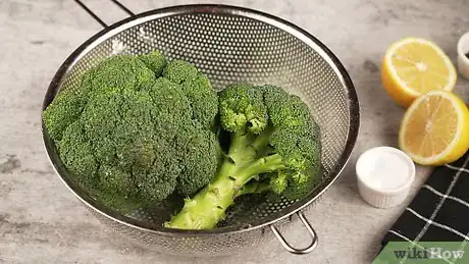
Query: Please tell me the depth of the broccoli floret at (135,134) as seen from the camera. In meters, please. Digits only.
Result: 0.827
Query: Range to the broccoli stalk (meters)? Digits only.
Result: 0.888
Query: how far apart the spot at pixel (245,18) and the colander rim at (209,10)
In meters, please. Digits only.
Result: 0.032
